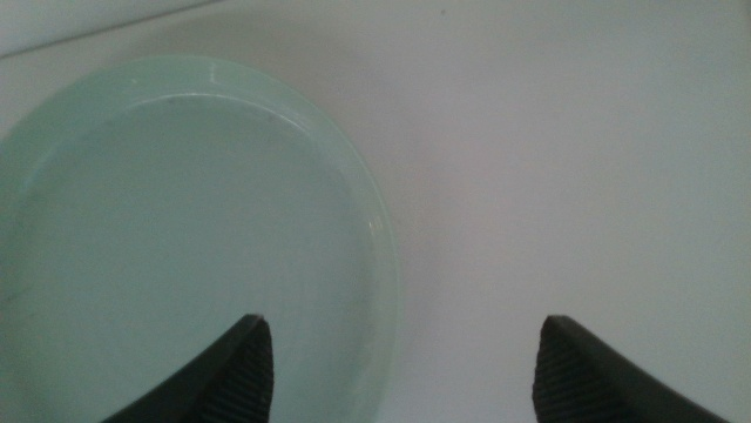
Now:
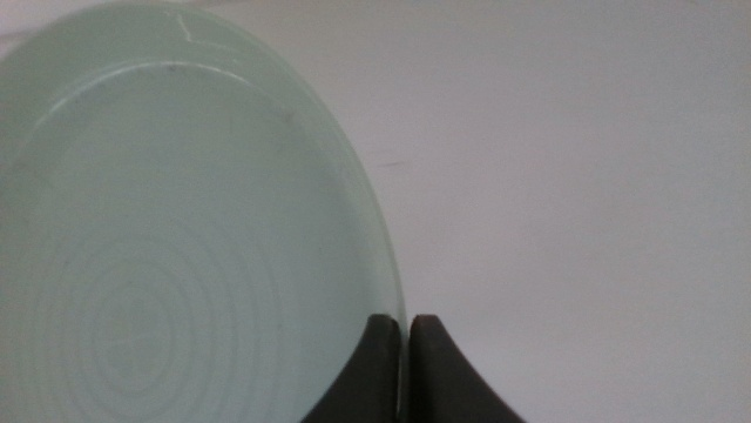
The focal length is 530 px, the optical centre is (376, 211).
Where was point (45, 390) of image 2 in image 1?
out of view
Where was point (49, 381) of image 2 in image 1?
out of view
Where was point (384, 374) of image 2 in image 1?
on the gripper
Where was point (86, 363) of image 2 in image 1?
out of view
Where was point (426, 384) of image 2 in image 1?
on the gripper
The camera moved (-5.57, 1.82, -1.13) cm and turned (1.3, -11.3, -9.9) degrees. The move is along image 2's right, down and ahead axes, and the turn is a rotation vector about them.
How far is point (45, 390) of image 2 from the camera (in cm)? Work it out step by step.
Same point in image 1: out of view, so can't triangulate
Estimated depth ~ 17.7 cm
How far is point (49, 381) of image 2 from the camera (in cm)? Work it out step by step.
Same point in image 1: out of view, so can't triangulate
Estimated depth ~ 17.6 cm
